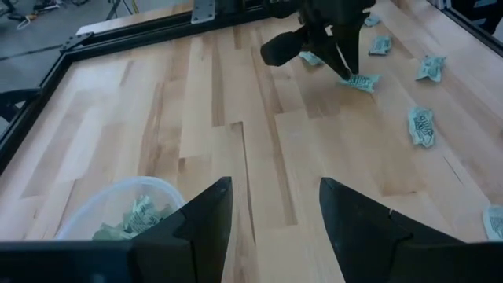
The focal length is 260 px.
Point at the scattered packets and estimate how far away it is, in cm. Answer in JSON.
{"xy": [422, 126], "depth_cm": 28.7}
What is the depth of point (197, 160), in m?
0.319
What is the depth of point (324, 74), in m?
0.379
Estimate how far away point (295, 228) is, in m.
0.245
